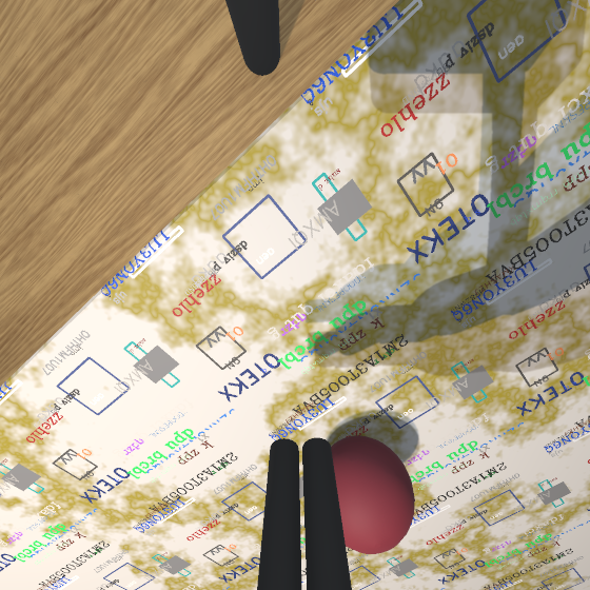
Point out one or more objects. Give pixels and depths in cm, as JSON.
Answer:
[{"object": "ball", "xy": [372, 494], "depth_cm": 16.9}]

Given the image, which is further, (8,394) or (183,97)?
(183,97)

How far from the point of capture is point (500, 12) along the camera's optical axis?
0.441ft

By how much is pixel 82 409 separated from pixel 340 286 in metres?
0.206

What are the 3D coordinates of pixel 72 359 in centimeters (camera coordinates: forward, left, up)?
(19.1, 15.1, -4.4)

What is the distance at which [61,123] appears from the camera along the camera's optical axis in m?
0.716

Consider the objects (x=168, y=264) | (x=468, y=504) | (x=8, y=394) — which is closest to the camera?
(x=168, y=264)

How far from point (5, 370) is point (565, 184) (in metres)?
1.421

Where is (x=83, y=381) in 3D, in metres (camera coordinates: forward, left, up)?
(0.198, 0.148, -0.061)

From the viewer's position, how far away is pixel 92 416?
0.209 m

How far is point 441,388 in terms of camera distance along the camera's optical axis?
0.211 meters

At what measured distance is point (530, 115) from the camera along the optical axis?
0.492ft

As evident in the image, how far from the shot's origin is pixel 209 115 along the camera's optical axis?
0.721 metres

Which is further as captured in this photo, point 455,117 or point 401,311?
point 401,311

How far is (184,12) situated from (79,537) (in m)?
0.954

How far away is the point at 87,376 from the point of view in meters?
0.196

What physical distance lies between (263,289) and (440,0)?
0.546ft

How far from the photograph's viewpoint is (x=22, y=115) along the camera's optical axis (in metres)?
0.707
